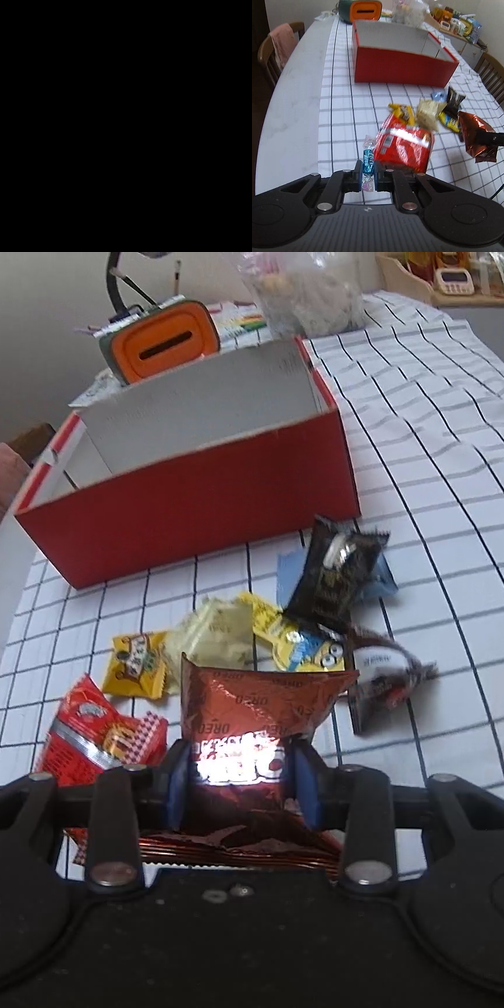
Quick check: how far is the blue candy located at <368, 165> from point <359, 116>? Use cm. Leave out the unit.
18.2
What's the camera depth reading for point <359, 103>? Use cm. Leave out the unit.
32.0
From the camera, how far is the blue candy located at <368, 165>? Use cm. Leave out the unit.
13.2
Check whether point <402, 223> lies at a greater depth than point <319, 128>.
no
